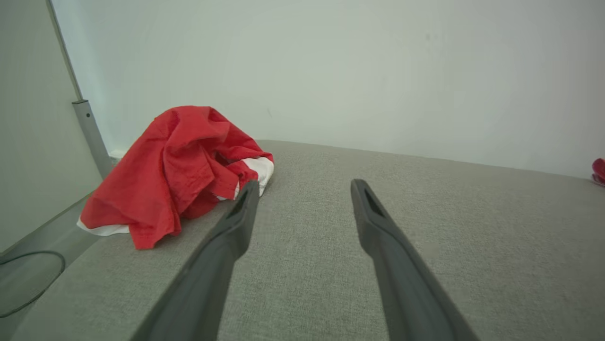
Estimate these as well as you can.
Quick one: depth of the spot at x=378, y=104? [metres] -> roughly 0.597 m
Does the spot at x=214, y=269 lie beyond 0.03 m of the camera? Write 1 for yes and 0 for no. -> 1
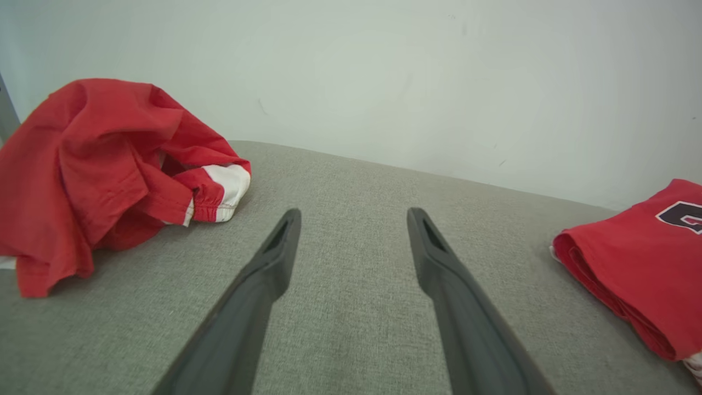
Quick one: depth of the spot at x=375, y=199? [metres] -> roughly 0.322 m
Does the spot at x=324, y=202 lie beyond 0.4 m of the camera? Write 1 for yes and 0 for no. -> 0
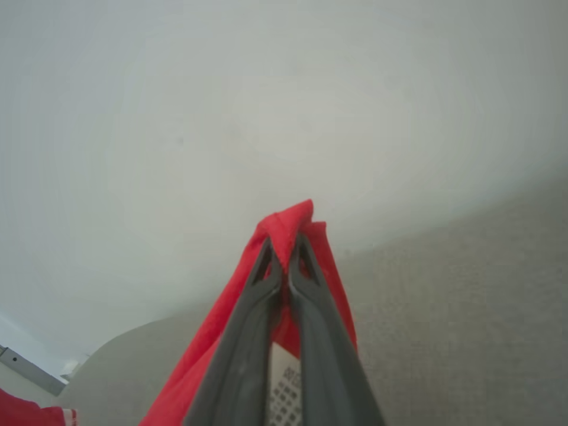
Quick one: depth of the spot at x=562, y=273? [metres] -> roughly 0.223 m
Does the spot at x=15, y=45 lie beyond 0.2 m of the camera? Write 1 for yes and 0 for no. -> 1
